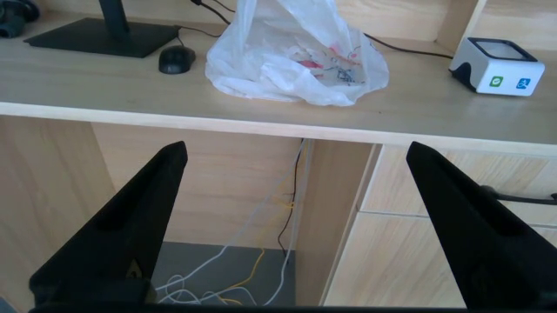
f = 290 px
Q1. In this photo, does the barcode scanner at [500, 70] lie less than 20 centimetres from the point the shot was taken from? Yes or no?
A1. no

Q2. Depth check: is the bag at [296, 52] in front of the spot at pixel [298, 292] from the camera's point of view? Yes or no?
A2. yes

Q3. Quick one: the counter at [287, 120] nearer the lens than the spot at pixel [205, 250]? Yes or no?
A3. yes

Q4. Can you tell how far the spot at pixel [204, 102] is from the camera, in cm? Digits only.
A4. 39.9

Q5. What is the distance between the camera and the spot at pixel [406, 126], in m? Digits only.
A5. 0.385

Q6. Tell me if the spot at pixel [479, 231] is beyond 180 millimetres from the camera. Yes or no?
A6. no

